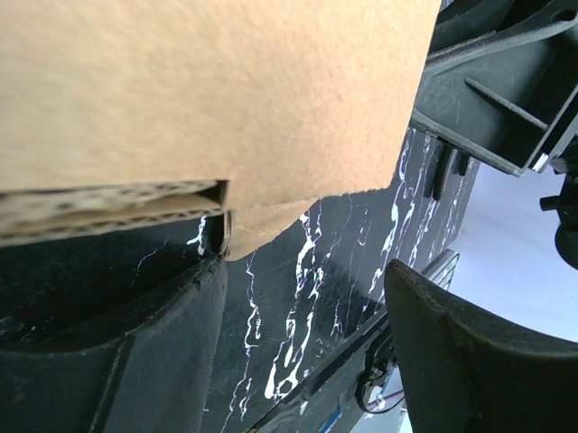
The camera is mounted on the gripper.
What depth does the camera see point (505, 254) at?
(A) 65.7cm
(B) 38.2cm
A
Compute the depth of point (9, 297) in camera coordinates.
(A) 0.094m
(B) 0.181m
A
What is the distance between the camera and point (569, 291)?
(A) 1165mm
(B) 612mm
B
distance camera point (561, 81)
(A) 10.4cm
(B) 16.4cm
B
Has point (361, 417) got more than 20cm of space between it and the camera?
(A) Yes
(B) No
A
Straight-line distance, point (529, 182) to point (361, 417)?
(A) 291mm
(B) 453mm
B
